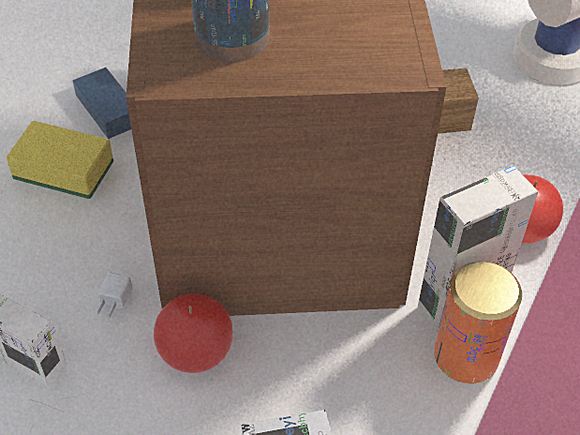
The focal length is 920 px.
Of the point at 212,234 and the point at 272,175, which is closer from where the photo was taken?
the point at 272,175

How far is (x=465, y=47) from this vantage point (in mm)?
1250

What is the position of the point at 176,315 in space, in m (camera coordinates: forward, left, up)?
(0.885, 0.108, -0.094)

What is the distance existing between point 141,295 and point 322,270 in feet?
0.668

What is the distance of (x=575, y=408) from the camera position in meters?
1.939

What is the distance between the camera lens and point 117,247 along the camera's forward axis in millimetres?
1026

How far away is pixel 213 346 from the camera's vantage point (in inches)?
34.72

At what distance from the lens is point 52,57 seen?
1.227 m

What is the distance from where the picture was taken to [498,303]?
0.835 meters

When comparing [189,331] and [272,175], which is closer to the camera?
[272,175]

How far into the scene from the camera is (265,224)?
2.810ft

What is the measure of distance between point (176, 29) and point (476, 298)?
357 millimetres

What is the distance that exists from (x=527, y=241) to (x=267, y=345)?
1.007 ft

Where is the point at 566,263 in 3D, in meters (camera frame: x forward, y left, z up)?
(2.182, -0.654, -0.110)

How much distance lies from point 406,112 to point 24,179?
0.520 metres

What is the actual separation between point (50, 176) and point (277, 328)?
32.3 centimetres

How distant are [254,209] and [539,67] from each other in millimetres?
531

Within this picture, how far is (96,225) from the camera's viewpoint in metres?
1.045

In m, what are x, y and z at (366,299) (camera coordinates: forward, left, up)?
(0.961, -0.080, -0.085)

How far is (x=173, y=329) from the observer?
87.9cm
